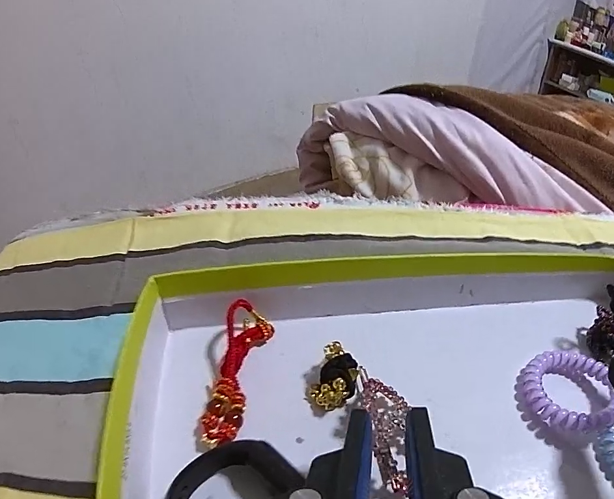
- please estimate depth for pixel (x=193, y=68)
[centimeters] Reply in plain English.
- From the look of it, pixel (x=193, y=68) is 100 cm from the camera.
- Check whether pixel (x=286, y=408) lies at a greater depth than pixel (x=429, y=122). Answer yes or no.
- no
- Does the camera see pixel (x=199, y=484) at a greater distance than pixel (x=254, y=174)? Answer yes or no.
- no
- need distance pixel (x=254, y=174) to pixel (x=286, y=408)
[centimeters] Reply in plain English.
- The 3D distance between pixel (x=254, y=174) and pixel (x=286, y=408) comes to 119 cm.
- camera to pixel (x=191, y=352) distance pls
[centimeters] Reply in plain English.
- From the viewpoint of this photo, pixel (x=191, y=352) is 18 cm away.
- Compute the depth of pixel (x=353, y=161) in camera coordinates. [centimeters] Reply in plain English.
- From the viewpoint of this photo, pixel (x=353, y=161) is 55 cm away.
